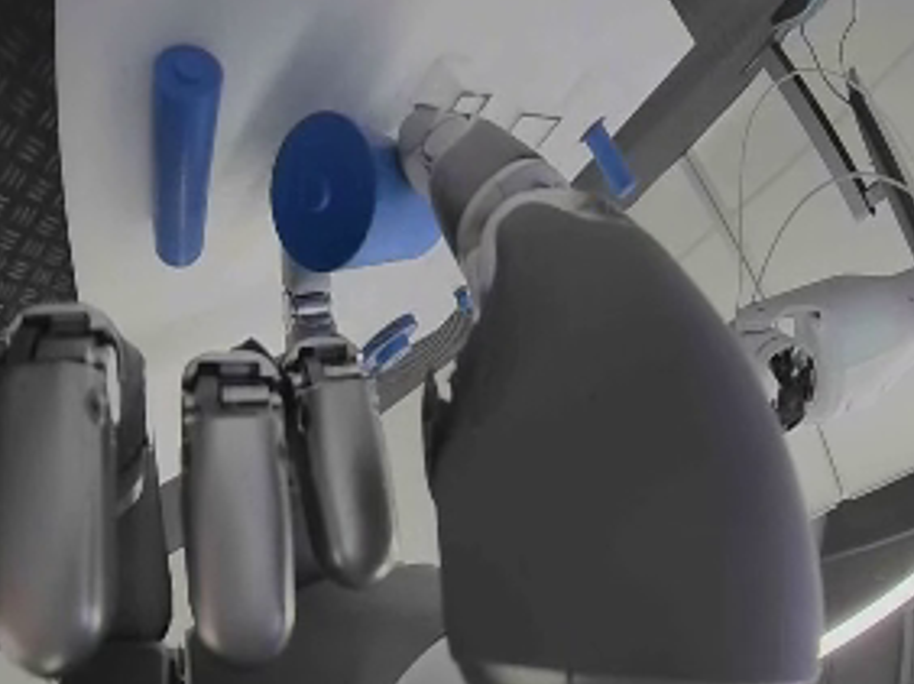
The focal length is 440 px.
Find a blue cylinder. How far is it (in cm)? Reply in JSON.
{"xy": [186, 82], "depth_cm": 7.3}
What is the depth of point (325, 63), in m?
0.108
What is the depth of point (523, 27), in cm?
14.7
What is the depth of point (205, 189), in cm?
9.5
